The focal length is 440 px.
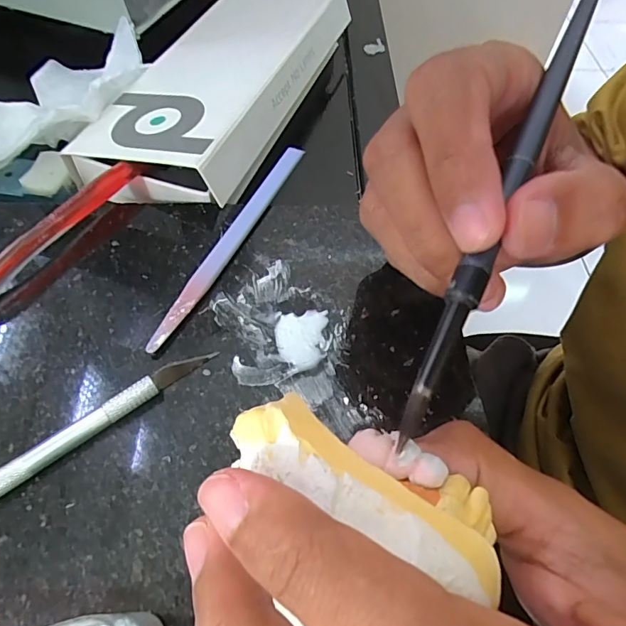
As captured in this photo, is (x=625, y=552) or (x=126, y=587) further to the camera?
(x=126, y=587)

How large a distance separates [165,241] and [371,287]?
100 millimetres

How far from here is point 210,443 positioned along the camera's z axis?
161 mm

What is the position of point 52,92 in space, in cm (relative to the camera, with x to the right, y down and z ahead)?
(-16.9, -14.2, 28.9)

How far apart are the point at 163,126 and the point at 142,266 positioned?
8.3cm

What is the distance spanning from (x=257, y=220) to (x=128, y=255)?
6.3 cm

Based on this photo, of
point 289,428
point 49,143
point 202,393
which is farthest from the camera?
point 49,143

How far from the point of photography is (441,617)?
61 mm

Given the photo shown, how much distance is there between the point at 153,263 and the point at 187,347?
5.0cm

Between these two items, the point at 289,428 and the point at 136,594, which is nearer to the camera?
the point at 289,428

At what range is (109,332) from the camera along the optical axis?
0.608 feet

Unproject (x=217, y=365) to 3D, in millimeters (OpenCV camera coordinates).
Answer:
(-39, 21, 178)

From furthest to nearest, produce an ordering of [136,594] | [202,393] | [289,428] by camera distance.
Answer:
[202,393], [136,594], [289,428]

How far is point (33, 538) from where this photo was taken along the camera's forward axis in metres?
0.143

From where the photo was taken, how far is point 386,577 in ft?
0.214

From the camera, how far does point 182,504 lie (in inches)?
5.88

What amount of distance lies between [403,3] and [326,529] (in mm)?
916

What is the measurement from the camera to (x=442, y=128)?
0.365 ft

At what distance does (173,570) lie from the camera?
0.455ft

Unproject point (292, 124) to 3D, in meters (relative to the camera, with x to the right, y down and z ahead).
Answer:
(-0.014, -0.130, 0.308)

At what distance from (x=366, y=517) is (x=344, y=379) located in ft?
0.312

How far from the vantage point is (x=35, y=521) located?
145 millimetres

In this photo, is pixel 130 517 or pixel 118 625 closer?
pixel 118 625
